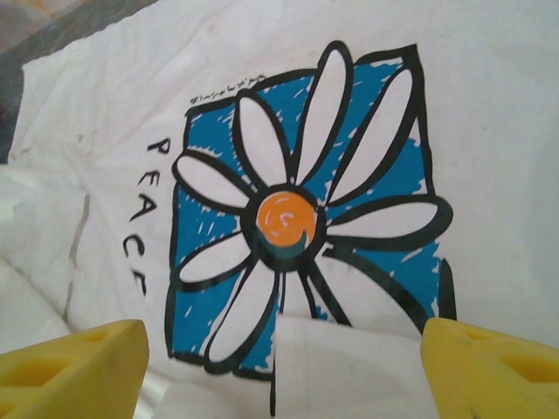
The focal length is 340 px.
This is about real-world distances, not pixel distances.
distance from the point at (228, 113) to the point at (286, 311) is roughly 16 cm
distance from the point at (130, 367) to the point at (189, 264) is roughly 18 cm
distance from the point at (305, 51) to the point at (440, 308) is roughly 20 cm
